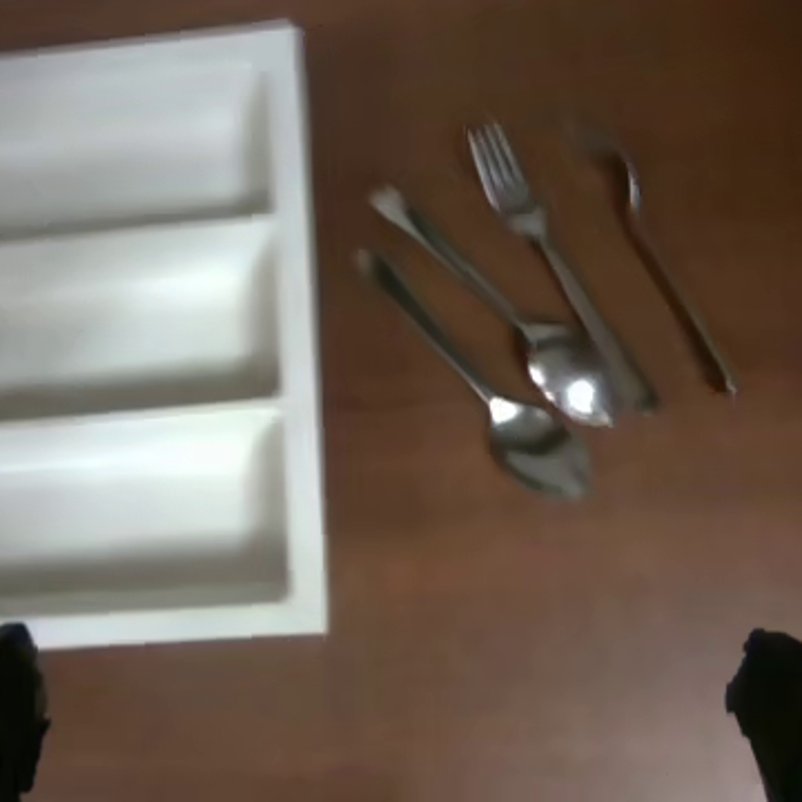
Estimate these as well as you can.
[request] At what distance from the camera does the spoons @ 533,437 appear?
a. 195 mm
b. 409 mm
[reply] b.
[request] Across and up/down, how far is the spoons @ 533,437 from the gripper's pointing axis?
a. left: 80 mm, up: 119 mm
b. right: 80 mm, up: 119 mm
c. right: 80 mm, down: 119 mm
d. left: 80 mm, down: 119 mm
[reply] c.
